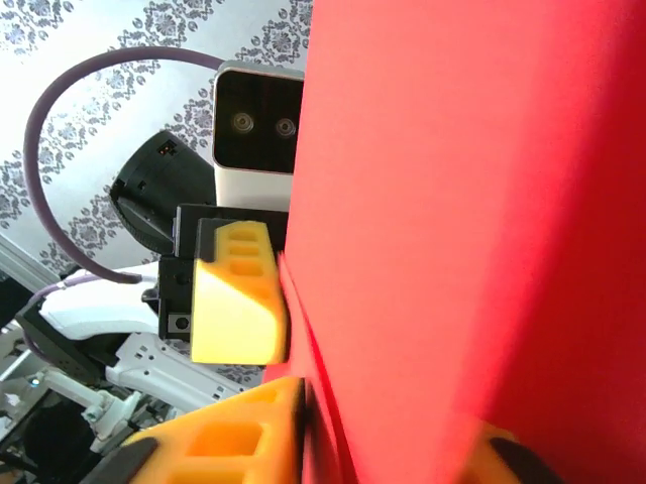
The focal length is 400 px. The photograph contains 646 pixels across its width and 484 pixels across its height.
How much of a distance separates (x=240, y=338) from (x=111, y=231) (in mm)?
729

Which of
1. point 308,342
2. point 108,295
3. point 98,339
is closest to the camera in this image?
point 308,342

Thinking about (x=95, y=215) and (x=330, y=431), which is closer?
(x=330, y=431)

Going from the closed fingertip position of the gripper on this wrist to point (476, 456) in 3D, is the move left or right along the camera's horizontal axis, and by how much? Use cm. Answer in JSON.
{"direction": "right", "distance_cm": 2.2}

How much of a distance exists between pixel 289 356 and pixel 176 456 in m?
0.060

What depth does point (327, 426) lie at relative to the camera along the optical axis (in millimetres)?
82

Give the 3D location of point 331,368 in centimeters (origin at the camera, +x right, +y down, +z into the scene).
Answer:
(0.2, 2.7, 8.8)

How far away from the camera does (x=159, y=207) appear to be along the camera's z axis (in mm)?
245

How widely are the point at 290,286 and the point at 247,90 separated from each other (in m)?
0.090

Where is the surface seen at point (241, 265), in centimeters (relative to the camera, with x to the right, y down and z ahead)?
(-2.7, 0.7, 13.4)

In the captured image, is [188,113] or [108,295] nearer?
[108,295]

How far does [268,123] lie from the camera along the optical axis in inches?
6.84

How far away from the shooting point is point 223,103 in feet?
0.547

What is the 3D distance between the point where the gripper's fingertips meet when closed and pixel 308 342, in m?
0.013

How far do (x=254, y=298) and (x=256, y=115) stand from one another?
9.1cm

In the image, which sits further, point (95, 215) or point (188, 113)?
point (95, 215)

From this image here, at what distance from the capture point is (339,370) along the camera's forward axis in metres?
0.085

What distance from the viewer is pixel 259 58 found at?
0.625 metres

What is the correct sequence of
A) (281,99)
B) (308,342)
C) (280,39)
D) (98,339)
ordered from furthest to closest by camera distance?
(280,39), (98,339), (281,99), (308,342)

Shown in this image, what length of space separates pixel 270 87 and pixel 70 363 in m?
0.422

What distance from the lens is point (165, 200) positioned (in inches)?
9.59

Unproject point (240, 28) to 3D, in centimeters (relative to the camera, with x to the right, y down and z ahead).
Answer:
(-12.7, -33.5, 60.6)

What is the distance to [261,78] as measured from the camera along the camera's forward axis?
0.165 m

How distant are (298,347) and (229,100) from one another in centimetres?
11.1

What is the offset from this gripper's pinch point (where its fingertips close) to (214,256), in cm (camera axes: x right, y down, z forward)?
(-3.7, -3.2, 4.1)

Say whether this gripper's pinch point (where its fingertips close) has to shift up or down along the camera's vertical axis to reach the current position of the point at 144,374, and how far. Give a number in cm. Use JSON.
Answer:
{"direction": "down", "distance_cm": 11.5}

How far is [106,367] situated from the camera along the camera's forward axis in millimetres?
452
